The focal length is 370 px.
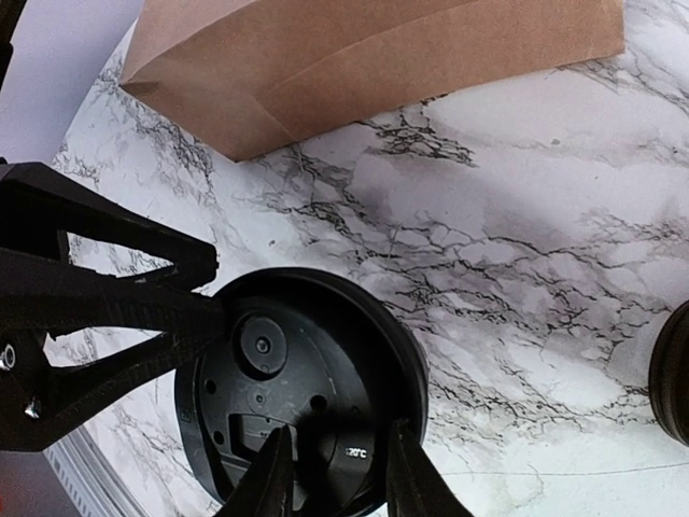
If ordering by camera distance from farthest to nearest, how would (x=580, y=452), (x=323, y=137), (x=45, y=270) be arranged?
(x=323, y=137)
(x=580, y=452)
(x=45, y=270)

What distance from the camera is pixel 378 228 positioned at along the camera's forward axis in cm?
22.9

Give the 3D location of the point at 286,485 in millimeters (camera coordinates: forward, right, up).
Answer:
(82, -12, -59)

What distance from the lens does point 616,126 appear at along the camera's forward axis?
0.18 meters

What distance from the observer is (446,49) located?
0.20 meters

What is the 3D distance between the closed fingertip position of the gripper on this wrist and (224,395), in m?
0.04

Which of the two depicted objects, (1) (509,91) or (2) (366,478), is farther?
(1) (509,91)

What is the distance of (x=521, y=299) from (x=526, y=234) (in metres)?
0.04

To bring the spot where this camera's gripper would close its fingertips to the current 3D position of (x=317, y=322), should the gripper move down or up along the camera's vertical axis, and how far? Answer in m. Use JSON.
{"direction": "up", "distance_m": 0.034}

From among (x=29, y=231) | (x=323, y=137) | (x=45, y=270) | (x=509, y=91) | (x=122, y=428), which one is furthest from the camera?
(x=122, y=428)

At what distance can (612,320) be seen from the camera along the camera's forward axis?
0.17 m

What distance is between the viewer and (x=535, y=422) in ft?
0.56

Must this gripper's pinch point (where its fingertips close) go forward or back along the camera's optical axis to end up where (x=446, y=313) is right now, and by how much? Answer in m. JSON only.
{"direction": "forward", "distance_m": 0.111}

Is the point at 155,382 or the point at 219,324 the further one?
the point at 155,382

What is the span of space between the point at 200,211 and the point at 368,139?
14.6 centimetres

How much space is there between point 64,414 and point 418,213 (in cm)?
20.4

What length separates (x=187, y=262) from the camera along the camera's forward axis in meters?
0.12

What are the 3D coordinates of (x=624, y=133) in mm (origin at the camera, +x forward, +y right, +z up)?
(178, 185, 78)

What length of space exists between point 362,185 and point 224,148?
0.345 feet

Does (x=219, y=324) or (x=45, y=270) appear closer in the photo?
(x=45, y=270)

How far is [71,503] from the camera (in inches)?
11.93

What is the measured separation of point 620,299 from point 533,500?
12.5cm

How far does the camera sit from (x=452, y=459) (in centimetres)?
18.5

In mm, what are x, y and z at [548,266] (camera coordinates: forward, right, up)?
(187, 120, -6)

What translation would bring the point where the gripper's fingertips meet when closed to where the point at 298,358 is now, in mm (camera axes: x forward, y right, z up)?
(2, -11, 25)

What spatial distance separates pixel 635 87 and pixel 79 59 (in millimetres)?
686

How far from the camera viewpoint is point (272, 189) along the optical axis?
0.872ft
